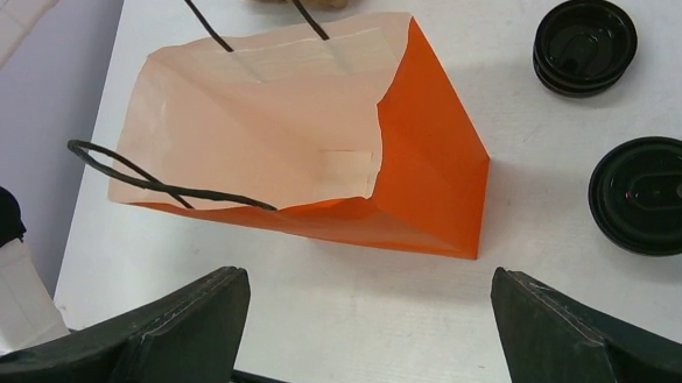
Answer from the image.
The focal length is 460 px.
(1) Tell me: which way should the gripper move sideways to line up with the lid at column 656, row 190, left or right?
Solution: Right.
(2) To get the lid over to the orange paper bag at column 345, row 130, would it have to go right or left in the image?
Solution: Left.
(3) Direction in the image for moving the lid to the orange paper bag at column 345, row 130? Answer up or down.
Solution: Up.
